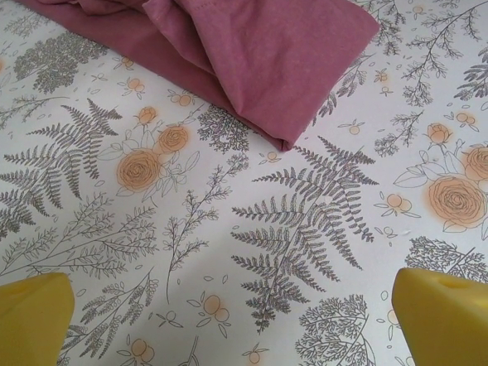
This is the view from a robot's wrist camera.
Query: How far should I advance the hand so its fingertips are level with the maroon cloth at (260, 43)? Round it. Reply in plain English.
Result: Approximately 0.22 meters.
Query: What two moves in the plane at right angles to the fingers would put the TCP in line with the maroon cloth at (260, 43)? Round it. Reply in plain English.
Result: Shift it 0.03 meters right and 0.05 meters up.
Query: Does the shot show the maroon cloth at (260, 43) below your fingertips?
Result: No.
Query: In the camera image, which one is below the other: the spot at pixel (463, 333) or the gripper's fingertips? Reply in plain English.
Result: In the camera image, the spot at pixel (463, 333) is below the gripper's fingertips.
